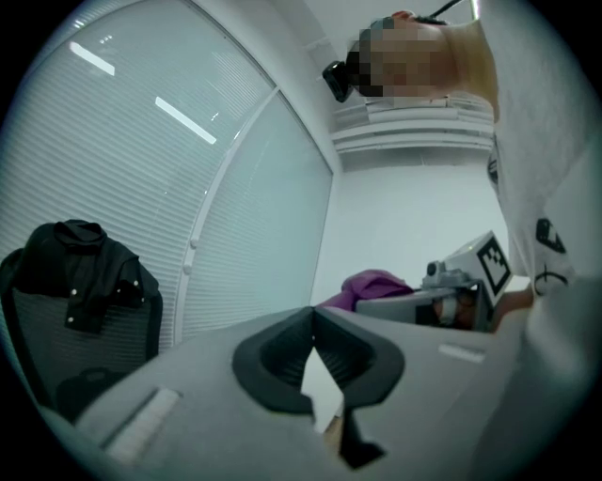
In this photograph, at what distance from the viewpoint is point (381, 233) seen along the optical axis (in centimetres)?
132.6

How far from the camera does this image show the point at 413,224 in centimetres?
120.7

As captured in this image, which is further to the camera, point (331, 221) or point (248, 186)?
point (331, 221)

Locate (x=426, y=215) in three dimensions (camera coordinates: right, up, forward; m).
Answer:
(1.209, 0.235, 1.173)

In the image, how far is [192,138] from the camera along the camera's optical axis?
43.1 cm

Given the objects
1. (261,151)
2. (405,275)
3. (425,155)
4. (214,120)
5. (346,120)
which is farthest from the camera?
(346,120)

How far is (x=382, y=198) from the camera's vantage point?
146.2 cm

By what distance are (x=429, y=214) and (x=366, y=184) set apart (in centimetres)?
80.5

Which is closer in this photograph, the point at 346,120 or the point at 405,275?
the point at 405,275

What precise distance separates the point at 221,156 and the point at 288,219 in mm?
591

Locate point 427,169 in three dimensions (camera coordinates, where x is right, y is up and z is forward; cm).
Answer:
(147.3, 84.8, 131.6)

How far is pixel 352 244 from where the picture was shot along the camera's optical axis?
4.634 feet

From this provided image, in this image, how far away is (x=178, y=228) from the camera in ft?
1.458

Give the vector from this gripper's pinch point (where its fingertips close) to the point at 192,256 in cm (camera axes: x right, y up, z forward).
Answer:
(-47.5, -2.1, 37.6)

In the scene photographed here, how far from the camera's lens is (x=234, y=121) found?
0.577m

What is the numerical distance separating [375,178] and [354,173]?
1.025 ft

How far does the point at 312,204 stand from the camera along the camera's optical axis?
4.252 feet

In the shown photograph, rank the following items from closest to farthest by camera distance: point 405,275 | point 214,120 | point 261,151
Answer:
1. point 214,120
2. point 261,151
3. point 405,275

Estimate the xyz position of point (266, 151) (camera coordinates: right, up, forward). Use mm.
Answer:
(-253, 553, 797)

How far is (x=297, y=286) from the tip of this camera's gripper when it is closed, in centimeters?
111.3

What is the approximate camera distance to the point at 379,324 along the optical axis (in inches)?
2.72

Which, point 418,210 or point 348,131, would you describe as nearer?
point 418,210

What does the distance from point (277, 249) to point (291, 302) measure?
1.565 feet

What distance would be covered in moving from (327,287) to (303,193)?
2.957 feet

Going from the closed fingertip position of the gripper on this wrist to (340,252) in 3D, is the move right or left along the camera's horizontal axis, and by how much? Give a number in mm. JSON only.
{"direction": "right", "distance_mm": 346}

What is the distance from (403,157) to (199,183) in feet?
7.232

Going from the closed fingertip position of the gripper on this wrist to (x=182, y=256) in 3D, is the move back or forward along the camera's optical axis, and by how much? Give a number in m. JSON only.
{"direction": "forward", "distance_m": 0.353}
